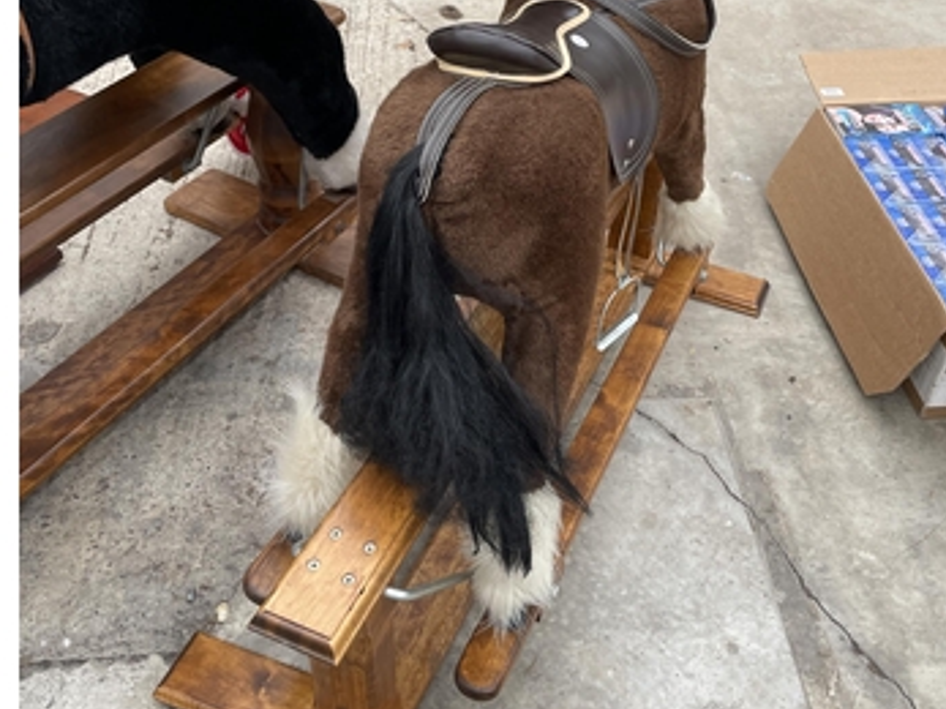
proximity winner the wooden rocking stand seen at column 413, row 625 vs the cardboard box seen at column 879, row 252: The wooden rocking stand
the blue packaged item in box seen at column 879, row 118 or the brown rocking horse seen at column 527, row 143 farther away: The blue packaged item in box
